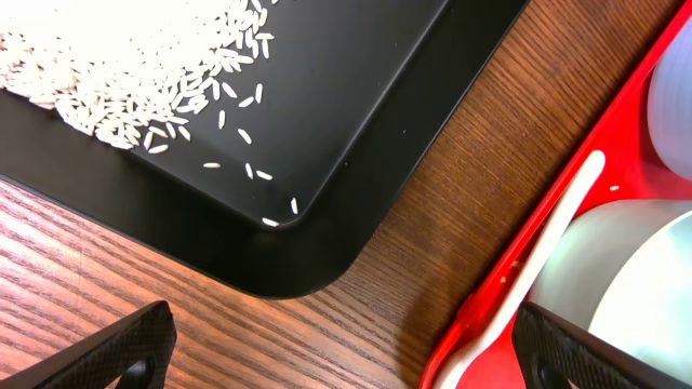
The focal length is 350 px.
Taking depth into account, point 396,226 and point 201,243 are 0.086m apart.
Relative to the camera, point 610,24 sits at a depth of 0.164m.
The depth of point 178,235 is 0.106m.
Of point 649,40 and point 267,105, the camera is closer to point 267,105.
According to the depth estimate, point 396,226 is 0.162m from the camera.
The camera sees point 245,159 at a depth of 0.137m.
